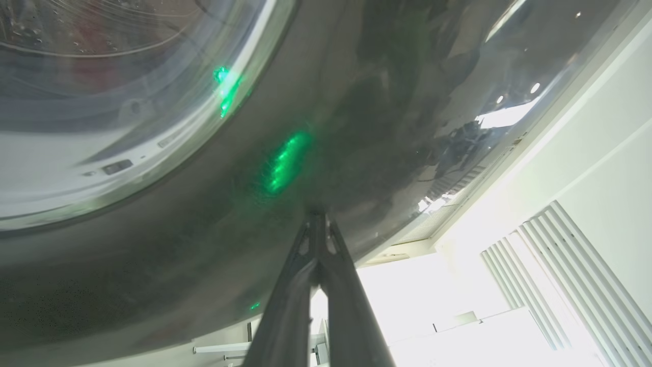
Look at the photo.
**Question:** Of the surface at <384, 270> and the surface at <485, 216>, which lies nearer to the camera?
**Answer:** The surface at <485, 216>

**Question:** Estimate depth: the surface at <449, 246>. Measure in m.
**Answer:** 2.54 m

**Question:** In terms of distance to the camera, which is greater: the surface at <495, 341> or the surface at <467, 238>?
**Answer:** The surface at <467, 238>

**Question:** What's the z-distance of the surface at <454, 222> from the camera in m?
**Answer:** 2.46 m

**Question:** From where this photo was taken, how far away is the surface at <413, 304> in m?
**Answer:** 2.26 m

